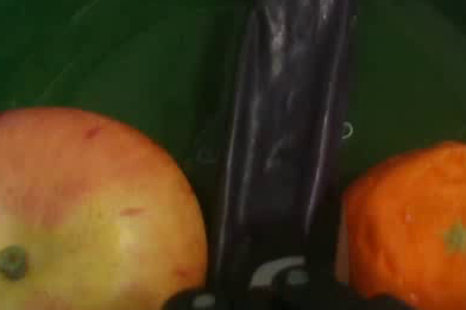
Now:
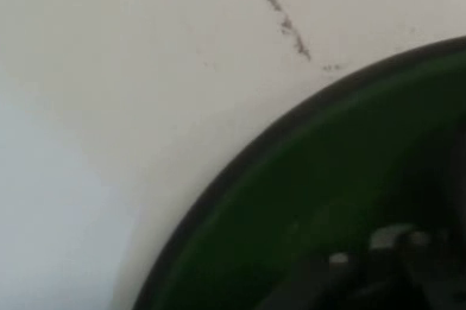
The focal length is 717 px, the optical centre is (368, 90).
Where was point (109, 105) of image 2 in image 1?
out of view
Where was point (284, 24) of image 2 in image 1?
out of view
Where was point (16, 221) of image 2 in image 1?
out of view
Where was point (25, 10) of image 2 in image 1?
out of view
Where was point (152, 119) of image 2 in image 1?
out of view
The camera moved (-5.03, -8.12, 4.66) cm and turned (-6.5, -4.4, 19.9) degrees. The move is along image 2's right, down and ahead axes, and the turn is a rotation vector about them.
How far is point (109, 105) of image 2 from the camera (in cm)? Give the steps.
In image 1: out of view, so can't triangulate
Depth: about 21.7 cm
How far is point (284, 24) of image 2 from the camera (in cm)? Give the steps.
In image 1: out of view, so can't triangulate
Depth: about 22.0 cm
